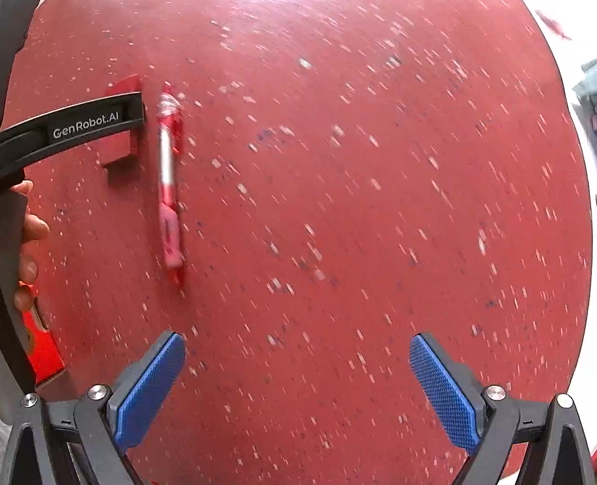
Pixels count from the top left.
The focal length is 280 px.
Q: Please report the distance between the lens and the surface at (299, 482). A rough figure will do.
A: about 0.18 m
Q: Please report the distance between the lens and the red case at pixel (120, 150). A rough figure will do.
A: about 0.17 m
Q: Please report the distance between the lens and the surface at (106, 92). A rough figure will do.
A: about 0.17 m
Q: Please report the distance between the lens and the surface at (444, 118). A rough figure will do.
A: about 0.14 m
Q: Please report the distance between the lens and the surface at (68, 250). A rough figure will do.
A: about 0.19 m
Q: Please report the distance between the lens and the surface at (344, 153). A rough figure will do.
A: about 0.15 m
